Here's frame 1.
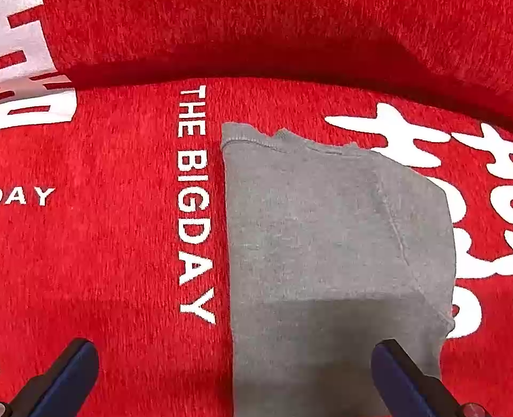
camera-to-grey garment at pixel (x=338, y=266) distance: 28 centimeters
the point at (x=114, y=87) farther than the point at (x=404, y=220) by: 13 centimeters
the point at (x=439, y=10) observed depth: 28 centimeters
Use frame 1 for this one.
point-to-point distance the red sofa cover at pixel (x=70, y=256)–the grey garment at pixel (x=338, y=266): 30 centimeters
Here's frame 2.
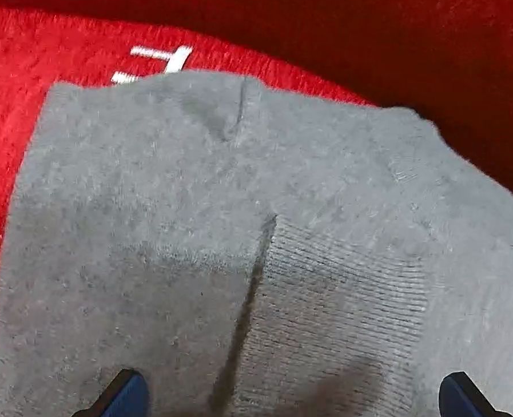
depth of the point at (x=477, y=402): 7 centimeters
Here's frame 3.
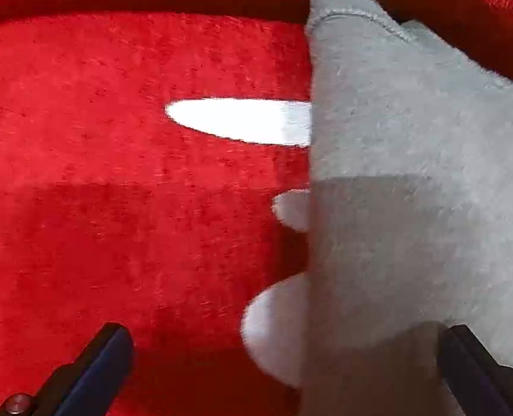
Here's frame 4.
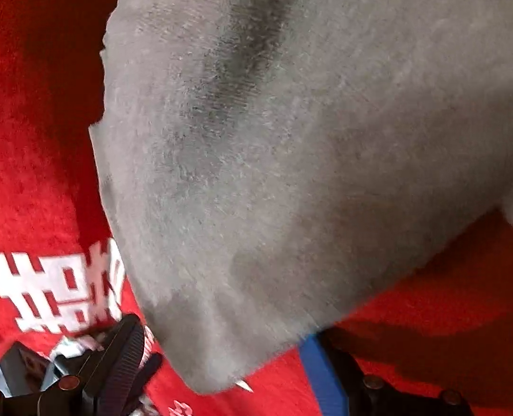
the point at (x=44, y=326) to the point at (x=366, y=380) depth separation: 46 centimeters
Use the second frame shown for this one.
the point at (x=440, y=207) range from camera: 18 centimeters
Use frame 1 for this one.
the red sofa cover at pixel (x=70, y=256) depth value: 34 centimeters
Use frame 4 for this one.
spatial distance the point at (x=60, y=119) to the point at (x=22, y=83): 7 centimeters
